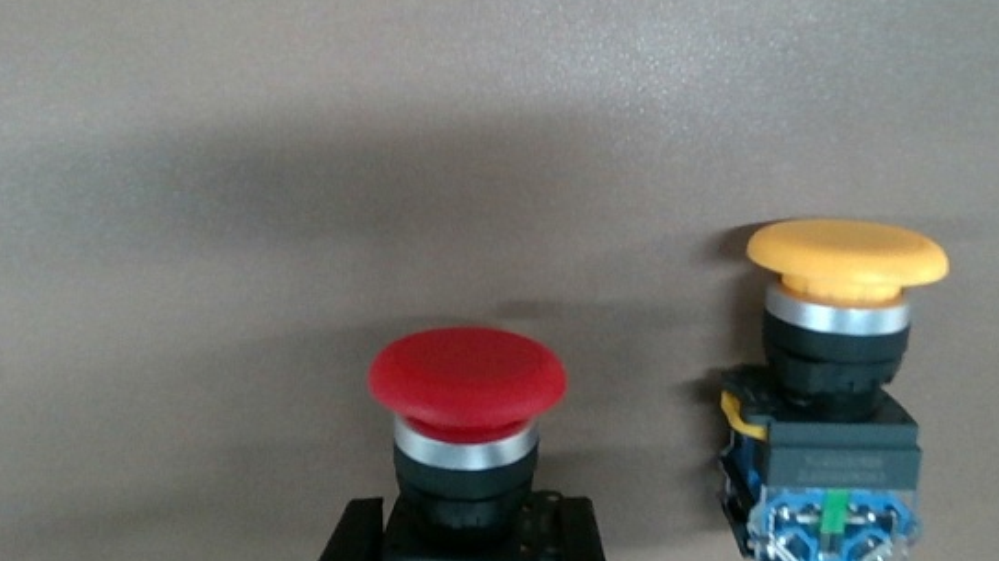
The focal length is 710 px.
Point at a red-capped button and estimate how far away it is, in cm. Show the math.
Position in the image: (464, 383)
Opposite edges: (370, 385), (565, 385)
Apparent size = 565 - 370 = 195 px
Physical size ≈ 3.8 cm
Depth = focal length · physical size / apparent size = 710 · 3.8 / 195 = 13.8 cm
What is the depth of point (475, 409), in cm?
13.0
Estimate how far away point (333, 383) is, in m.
0.175
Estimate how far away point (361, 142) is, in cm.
16.3
